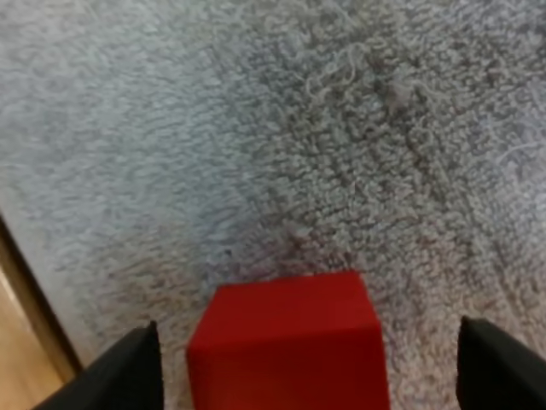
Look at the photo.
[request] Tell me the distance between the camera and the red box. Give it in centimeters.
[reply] 10.2 cm
